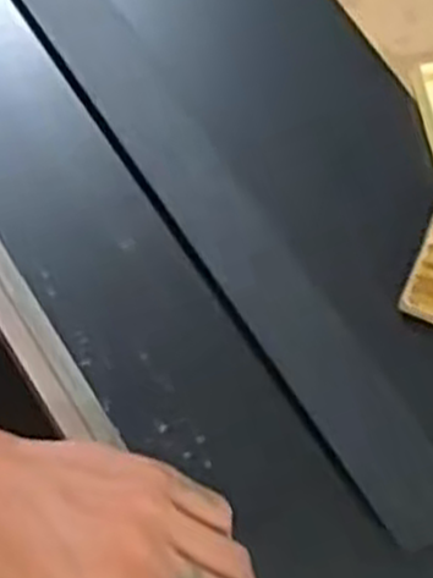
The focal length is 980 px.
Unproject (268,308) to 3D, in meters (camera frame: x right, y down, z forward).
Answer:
(0.032, 0.012, 0.608)

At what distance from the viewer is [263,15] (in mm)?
670

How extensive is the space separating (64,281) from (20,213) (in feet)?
0.21

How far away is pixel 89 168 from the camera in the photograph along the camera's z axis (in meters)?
0.65

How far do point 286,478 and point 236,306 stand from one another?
0.367 feet

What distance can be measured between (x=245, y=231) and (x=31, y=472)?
30.7cm

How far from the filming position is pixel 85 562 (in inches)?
12.83

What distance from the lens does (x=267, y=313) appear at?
60.6cm

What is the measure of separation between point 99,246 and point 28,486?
0.952ft

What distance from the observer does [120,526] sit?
333 millimetres

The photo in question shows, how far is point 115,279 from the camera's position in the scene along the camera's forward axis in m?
0.61

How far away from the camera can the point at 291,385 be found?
60.3 centimetres

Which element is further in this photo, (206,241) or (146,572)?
(206,241)

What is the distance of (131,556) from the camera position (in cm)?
32.7

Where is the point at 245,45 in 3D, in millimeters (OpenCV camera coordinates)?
(19, -165, 669)

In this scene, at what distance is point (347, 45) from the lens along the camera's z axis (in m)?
0.66

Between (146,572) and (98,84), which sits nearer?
(146,572)

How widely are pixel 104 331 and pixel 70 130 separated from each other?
146 millimetres

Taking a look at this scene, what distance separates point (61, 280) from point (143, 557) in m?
0.31

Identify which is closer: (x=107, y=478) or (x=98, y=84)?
(x=107, y=478)

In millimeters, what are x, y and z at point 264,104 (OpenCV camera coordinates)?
(32, -123, 656)
